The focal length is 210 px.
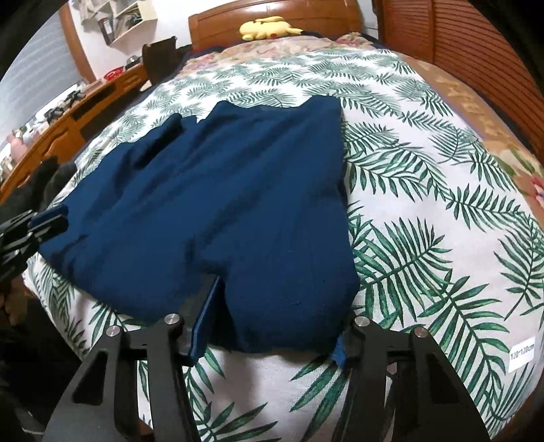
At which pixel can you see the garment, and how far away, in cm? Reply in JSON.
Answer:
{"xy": [221, 203], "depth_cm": 15.3}

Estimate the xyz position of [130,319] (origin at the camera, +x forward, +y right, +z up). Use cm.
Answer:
(13.5, -11.4, -7.8)

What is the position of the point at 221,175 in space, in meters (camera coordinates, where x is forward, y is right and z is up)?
(0.188, -0.041, 0.047)

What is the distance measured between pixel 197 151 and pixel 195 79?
0.744m

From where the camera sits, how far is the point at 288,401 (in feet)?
0.261

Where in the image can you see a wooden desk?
(68,112)

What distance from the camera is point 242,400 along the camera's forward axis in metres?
0.087

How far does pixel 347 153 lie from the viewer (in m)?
0.228

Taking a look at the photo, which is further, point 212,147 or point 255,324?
point 212,147

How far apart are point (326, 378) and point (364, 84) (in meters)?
0.509

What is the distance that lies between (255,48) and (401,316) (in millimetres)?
1597

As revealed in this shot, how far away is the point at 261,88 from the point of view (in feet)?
1.428

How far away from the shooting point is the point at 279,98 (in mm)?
371

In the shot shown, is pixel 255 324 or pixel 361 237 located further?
pixel 361 237

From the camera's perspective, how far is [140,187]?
209 millimetres

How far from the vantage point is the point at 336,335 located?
8.1 cm

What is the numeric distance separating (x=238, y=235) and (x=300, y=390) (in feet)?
0.320

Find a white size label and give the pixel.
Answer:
(522,354)

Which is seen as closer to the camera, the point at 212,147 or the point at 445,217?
the point at 445,217

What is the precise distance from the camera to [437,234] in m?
0.130
